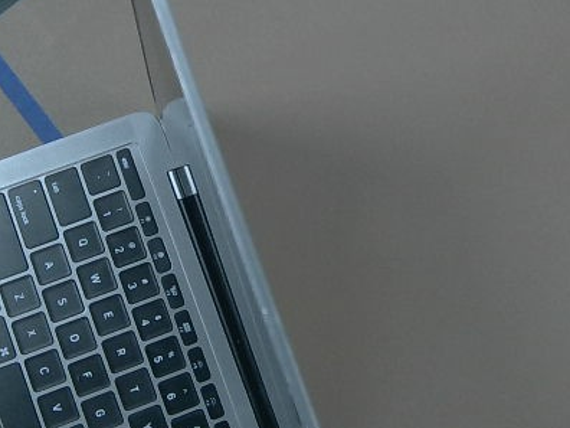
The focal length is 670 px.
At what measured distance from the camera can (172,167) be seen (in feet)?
1.115

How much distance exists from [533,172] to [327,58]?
0.126 meters

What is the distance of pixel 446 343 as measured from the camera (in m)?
0.353

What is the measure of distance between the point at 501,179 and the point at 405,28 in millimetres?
96

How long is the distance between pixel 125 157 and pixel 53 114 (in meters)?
0.047

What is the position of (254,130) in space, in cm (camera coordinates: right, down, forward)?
(-1.6, -4.4, 35.4)

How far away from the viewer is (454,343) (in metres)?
0.353

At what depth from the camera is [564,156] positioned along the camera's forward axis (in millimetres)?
361

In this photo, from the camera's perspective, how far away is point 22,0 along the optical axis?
1.150 ft

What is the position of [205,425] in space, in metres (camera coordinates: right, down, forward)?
(-0.039, 0.103, 0.328)

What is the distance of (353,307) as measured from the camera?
0.351 m

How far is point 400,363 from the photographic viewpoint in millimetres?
351

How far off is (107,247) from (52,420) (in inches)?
3.35

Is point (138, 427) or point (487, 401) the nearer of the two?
point (138, 427)

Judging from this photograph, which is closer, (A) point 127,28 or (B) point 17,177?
(B) point 17,177

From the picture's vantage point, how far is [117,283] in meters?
0.328

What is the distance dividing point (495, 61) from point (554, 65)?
3.2 centimetres

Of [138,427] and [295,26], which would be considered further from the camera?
[295,26]

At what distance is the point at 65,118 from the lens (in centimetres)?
34.6

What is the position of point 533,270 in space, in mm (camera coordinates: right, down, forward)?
(131, 30, 357)

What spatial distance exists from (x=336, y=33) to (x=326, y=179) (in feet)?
0.259
